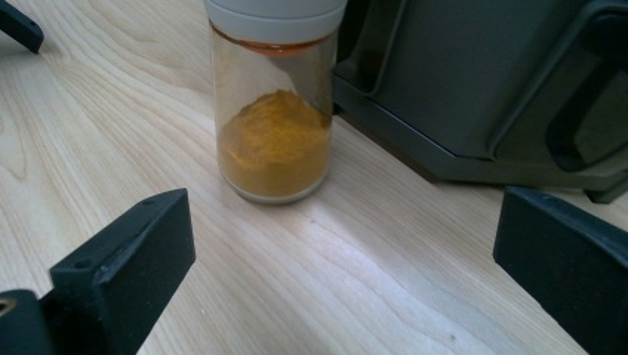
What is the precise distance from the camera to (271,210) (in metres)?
0.184

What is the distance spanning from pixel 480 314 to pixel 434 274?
0.026 m

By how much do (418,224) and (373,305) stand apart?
0.055m

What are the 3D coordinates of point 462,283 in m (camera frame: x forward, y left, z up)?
(0.161, -0.075, -0.053)

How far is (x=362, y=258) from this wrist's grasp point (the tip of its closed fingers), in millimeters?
68

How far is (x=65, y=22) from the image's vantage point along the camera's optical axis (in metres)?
0.300

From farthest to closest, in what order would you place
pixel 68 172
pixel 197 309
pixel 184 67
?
pixel 184 67, pixel 68 172, pixel 197 309

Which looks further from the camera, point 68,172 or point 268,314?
point 68,172

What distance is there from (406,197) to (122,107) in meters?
0.209

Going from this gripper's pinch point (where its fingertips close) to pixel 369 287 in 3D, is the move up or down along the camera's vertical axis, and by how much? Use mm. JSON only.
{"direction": "down", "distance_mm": 48}

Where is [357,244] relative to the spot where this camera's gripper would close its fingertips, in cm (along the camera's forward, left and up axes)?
(5.9, -1.5, -3.0)

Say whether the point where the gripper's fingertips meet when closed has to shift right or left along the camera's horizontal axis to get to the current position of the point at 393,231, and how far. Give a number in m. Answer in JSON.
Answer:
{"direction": "right", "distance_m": 0.035}

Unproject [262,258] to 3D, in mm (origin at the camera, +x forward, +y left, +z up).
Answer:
(165, 26, -42)

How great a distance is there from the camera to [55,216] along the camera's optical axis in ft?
0.572

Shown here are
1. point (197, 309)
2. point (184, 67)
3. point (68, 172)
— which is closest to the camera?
point (197, 309)

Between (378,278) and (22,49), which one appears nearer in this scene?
(378,278)

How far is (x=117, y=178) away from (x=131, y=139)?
0.107 ft

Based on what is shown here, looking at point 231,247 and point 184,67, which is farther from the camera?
point 184,67

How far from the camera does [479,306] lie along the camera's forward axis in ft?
0.504

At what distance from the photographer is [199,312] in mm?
146

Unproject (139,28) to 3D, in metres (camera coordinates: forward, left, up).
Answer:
(0.298, 0.162, 0.139)

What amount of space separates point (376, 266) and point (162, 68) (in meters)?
0.229

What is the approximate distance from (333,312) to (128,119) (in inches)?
7.47

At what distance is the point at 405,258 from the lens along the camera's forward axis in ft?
0.551

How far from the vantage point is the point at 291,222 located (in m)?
0.179

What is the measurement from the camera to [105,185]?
7.42 inches

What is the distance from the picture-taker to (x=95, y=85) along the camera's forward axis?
0.813 feet
